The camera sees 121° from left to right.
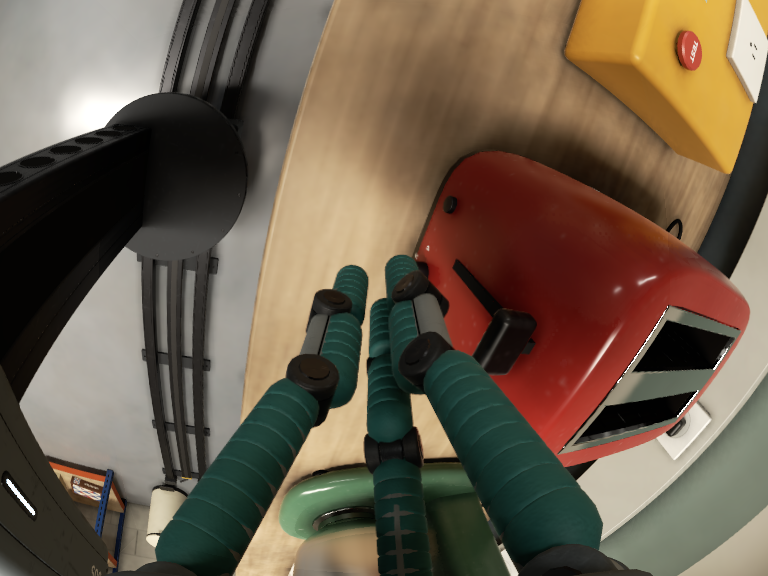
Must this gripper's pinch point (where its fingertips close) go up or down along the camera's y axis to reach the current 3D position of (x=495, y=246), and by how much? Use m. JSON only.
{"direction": "up", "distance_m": 0.028}

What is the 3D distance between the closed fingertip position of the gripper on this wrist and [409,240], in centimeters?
14.3

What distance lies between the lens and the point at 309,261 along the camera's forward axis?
0.29 m

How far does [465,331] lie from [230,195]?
772 mm

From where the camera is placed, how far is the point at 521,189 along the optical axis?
196 mm

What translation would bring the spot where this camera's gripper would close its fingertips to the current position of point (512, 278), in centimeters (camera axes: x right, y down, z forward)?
(7.0, -0.9, 1.8)

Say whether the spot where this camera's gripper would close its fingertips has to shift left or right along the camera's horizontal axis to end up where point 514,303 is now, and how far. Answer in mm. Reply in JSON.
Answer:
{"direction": "right", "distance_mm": 70}

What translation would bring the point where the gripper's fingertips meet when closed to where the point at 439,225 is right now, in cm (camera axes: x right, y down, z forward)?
(4.3, -5.1, 9.7)

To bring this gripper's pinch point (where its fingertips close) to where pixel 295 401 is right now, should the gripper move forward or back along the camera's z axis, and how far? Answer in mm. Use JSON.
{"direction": "back", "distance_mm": 80}

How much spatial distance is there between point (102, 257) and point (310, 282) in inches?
21.84

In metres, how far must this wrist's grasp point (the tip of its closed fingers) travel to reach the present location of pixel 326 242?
0.13

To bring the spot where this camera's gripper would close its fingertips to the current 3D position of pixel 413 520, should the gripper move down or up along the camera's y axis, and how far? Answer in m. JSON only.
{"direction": "down", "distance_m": 0.063}

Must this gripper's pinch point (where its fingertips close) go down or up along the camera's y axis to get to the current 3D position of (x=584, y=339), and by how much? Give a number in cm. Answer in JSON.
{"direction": "down", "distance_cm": 1.8}

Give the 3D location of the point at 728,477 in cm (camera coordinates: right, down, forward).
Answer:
(51.9, 28.5, 31.5)

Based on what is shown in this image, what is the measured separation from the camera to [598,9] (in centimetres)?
18.9

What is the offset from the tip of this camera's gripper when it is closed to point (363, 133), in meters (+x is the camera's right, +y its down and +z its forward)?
(-0.013, -0.116, 0.079)

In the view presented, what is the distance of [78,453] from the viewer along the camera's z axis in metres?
1.45

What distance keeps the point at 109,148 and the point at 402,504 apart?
2.299 ft

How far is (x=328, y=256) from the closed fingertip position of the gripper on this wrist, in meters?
0.14

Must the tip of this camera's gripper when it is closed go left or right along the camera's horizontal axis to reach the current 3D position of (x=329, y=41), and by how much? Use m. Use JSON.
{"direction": "left", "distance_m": 0.035}
